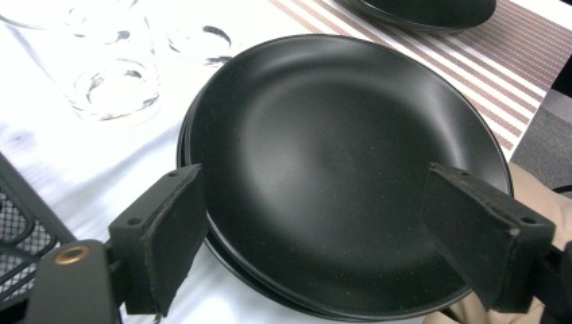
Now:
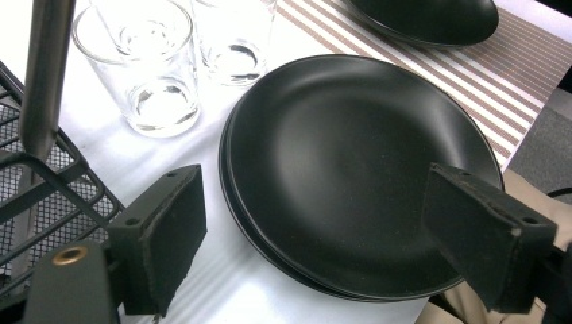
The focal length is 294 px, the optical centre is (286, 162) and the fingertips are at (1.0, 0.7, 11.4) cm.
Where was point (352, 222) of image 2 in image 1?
[336, 223]
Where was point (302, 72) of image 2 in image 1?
[279, 52]
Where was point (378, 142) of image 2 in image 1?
[366, 131]
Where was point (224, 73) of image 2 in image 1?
[194, 56]
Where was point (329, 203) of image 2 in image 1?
[309, 201]
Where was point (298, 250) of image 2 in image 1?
[268, 259]
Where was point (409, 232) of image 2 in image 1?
[403, 235]
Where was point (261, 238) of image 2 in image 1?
[224, 247]
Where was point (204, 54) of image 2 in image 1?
[170, 37]
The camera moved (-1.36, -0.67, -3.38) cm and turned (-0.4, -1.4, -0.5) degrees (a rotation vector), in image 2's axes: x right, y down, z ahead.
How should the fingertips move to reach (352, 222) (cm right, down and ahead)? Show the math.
Same point in image 1: (336, 223)
Lens distortion: small
Without the rotation = (336, 223) rotated by (0.4, 1.4, 0.5) degrees = (343, 222)
Parallax in x = 343 - 352 = -9 px, too small to triangulate
Depth by eye: about 21.4 cm
Right of the camera = (x - centre x) * depth / focal length = (352 - 286) * 21.4 / 294 = 4.8 cm
Down from the camera = (y - centre y) * depth / focal length = (222 - 162) * 21.4 / 294 = 4.4 cm
Offset = (right, down, depth) - fingertips = (4.8, 4.4, 21.4) - (1.0, 0.7, 11.4) = (3.8, 3.7, 10.0) cm
Between the fingers? no
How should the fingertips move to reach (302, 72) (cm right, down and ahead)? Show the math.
Same point in image 1: (279, 52)
Lens distortion: small
Without the rotation = (279, 52) rotated by (0.4, 1.4, 0.5) degrees = (287, 50)
Parallax in y = 50 - 72 = -22 px
Pixels from centre = 50 - 162 = -112 px
Depth = (focal length * move down - pixels from centre * move ahead) / parallax = (294 * (-0.67) - (-112) * (-3.38)) / (-22) = (-196.98 - 378.56) / (-22) = -575.54 / (-22) = 26.2 cm
Right of the camera = (x - centre x) * depth / focal length = (302 - 286) * 26.2 / 294 = 1.4 cm
Down from the camera = (y - centre y) * depth / focal length = (72 - 162) * 26.2 / 294 = -8.0 cm
Offset = (right, down, depth) - fingertips = (1.4, -8.0, 26.2) - (1.0, 0.7, 11.4) = (0.4, -8.7, 14.8) cm
Between the fingers? no
